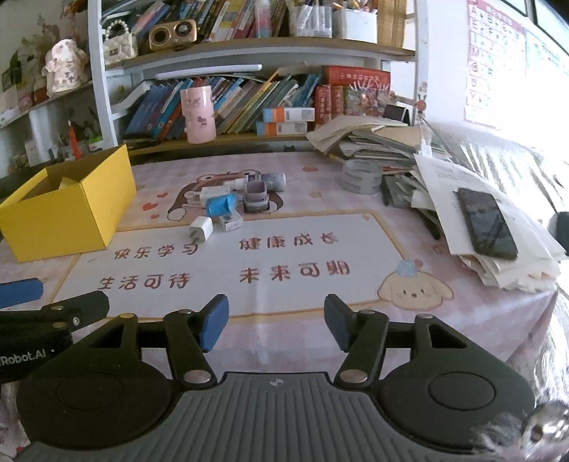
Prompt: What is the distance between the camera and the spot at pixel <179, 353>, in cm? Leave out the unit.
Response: 6.5

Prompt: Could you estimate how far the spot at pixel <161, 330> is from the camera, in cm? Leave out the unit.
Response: 8.2

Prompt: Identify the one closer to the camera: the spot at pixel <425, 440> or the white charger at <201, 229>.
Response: spot at pixel <425, 440>

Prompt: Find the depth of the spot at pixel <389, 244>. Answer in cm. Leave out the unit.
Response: 35.5

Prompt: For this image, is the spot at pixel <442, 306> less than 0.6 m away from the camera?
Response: Yes.

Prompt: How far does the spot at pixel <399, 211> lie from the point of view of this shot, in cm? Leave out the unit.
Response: 42.9

